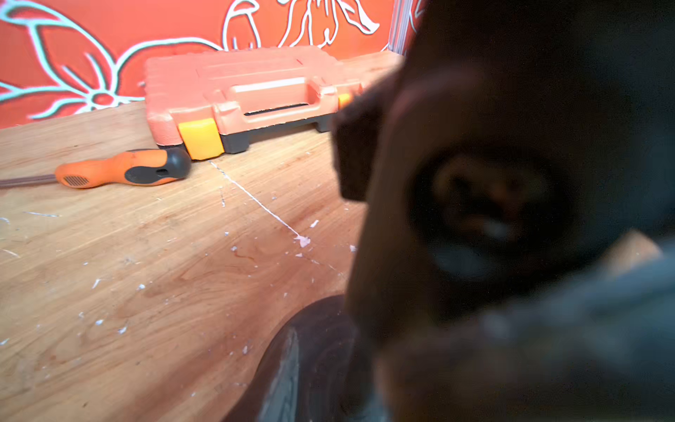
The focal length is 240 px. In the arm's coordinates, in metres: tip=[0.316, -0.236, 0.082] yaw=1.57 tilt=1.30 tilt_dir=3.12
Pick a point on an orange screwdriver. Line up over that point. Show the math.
Orange screwdriver: pixel (141, 167)
Going straight down, the gripper lands at: (335, 384)
Offset right in the image: about -0.186 m
Offset up in the image: about 0.152 m
Image right, in the arm's axes = (cos(yaw), sin(yaw)) = (cos(1.57), sin(1.57)) = (0.001, 1.000)
Image up, in the arm's axes = (-sin(yaw), cos(yaw)) = (-1.000, 0.001)
Move = offset right * image right + offset up * image up = -0.186 * (0.001, 1.000) + 0.152 * (-1.000, 0.001) = (-0.152, -0.186) m
Goal = tip + move = (0.316, -0.236) + (-0.152, -0.186) = (0.164, -0.422) m
Distance to move = sqrt((-0.152)^2 + (-0.186)^2) = 0.240 m
Lined up to begin with (within 0.02 m)? 0.240 >= 0.02, so no
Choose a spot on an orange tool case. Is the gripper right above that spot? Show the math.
Orange tool case: pixel (216, 95)
Going straight down, the gripper lands at: (335, 384)
Offset right in the image: about -0.138 m
Offset up in the image: about 0.236 m
Image right, in the arm's axes = (cos(yaw), sin(yaw)) = (cos(1.57), sin(1.57)) = (0.001, 1.000)
Image up, in the arm's axes = (-sin(yaw), cos(yaw)) = (-1.000, 0.001)
Move = offset right * image right + offset up * image up = -0.138 * (0.001, 1.000) + 0.236 * (-1.000, 0.001) = (-0.236, -0.138) m
Goal = tip + move = (0.316, -0.236) + (-0.236, -0.138) = (0.080, -0.374) m
Distance to move = sqrt((-0.236)^2 + (-0.138)^2) = 0.273 m
Lined up (within 0.02 m)? 0.273 >= 0.02, so no
